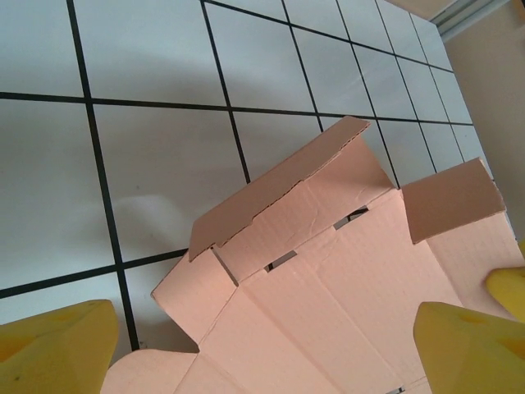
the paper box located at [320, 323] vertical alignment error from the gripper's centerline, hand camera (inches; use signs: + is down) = 3.2
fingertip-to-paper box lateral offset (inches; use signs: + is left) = -1.3
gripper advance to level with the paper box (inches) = 2.8
